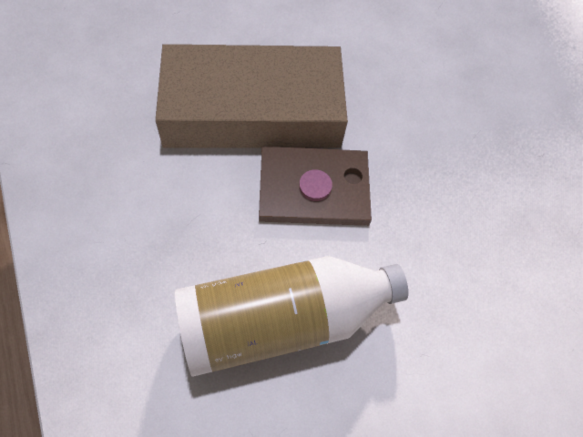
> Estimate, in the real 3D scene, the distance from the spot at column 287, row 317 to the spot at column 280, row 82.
229 millimeters
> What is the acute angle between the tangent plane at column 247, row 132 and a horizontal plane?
90 deg
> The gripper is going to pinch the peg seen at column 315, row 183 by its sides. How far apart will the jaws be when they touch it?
29 millimeters
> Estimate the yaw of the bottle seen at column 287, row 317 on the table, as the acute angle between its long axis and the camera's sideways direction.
14 deg
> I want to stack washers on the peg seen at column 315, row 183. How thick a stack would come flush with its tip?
6 millimeters
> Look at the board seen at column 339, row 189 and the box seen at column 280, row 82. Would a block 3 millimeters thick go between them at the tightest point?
yes
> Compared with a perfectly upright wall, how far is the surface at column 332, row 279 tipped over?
82 deg
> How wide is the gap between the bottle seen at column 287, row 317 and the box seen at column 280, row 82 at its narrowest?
128 millimeters
